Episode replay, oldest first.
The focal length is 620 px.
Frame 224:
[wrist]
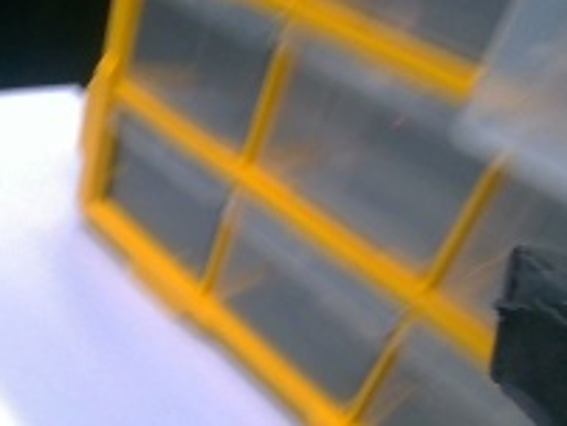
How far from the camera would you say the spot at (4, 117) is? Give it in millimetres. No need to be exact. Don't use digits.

Five hundred fifty-nine millimetres.

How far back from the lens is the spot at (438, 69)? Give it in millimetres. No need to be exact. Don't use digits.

Two hundred seventy-one millimetres.

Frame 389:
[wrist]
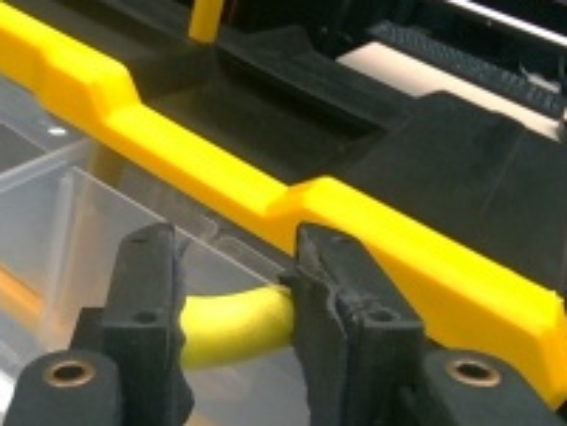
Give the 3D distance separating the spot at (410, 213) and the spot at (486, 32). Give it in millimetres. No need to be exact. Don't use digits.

One thousand four hundred fifty millimetres.

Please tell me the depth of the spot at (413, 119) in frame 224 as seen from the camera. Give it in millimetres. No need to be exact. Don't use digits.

Two hundred eighty-two millimetres.

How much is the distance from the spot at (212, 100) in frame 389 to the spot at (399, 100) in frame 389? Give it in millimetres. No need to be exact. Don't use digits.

Eighty-three millimetres.

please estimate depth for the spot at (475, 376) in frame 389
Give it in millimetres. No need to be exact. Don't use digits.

Seventy-three millimetres.

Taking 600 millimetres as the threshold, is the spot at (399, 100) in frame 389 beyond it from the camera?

No.

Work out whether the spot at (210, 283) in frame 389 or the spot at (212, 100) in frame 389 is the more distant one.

The spot at (212, 100) in frame 389.

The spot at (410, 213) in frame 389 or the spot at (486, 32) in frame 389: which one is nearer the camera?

The spot at (410, 213) in frame 389.

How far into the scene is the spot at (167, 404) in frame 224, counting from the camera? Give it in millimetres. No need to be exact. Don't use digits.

Three hundred thirty-seven millimetres.

